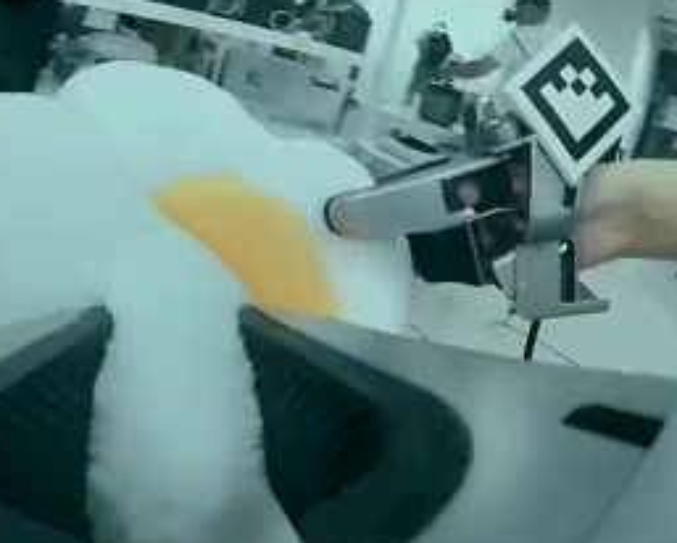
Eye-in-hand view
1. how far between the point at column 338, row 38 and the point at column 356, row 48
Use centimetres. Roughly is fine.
Just about 13 centimetres.
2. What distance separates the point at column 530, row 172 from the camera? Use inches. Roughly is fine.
Its depth is about 9 inches.
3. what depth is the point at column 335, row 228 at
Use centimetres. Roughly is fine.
Roughly 25 centimetres.
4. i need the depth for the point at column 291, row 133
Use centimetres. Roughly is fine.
It's roughly 166 centimetres from the lens.
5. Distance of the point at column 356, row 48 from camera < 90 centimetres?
no
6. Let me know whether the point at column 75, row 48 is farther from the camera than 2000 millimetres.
no
